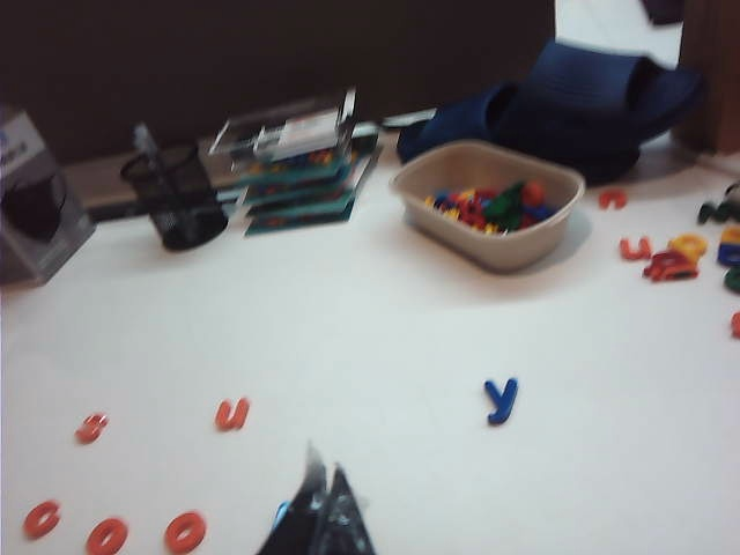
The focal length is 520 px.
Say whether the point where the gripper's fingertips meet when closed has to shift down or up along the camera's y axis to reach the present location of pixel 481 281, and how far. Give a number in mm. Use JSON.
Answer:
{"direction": "up", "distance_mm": 32}

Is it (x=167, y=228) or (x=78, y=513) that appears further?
(x=167, y=228)

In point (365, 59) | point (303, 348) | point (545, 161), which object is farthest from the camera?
point (365, 59)

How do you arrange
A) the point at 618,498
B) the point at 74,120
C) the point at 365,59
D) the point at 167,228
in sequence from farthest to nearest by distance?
the point at 74,120 > the point at 365,59 > the point at 167,228 > the point at 618,498

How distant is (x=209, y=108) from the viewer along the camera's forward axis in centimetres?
75.2

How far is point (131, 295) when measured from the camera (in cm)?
57.7

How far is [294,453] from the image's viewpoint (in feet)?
1.17

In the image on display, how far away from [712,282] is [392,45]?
46.4 cm

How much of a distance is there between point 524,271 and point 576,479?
0.635ft

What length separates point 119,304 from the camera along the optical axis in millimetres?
566

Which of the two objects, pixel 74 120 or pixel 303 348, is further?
pixel 74 120

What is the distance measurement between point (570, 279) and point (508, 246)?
58 mm

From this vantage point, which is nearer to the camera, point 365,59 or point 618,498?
point 618,498

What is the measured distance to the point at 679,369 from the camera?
1.105 feet

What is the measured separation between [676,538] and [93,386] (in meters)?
0.45

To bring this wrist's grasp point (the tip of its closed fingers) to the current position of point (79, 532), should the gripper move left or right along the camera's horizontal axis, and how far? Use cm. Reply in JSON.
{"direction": "left", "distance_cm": 18.7}

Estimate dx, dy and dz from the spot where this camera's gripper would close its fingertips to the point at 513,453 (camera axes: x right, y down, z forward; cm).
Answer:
(9.2, 7.0, 22.2)

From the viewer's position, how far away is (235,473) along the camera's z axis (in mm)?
356

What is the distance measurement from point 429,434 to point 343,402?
71 millimetres

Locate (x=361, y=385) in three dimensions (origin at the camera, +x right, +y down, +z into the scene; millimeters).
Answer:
(-11, 82, 391)

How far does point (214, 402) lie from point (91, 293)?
284 mm

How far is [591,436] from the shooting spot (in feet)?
1.03

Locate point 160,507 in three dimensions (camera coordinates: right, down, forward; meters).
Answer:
(-0.143, 0.153, 0.349)

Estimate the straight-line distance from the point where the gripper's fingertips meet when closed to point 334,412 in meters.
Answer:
0.29

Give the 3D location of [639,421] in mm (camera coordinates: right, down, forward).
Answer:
(157, 87, 315)

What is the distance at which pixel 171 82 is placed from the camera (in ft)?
2.42

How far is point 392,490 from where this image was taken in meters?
0.32
